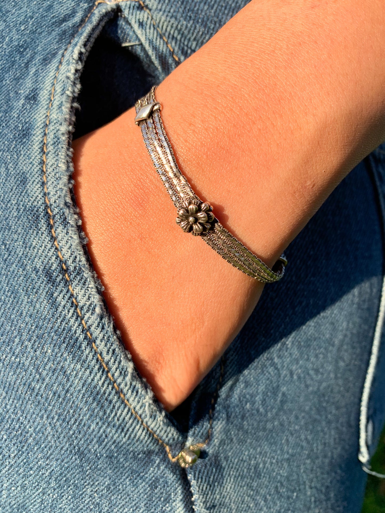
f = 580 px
**Question:** I want to know how far the surface at (8,223) is from the bracelet flower charm @ (195,217).
**Answer:** About 0.056 metres

**Question:** How far is the bracelet flower charm from me, looking through this camera?
**Answer:** About 0.159 metres

**Question:** Is it more than 0.26 metres from the camera to the surface at (163,10)? Reply YES or NO.
**Answer:** NO

**Question:** Now find how far the surface at (94,119) is from the surface at (17,418).
**Answer:** About 0.102 metres

**Question:** Distance of the surface at (8,223) from the lens?
**Answer:** About 0.170 metres

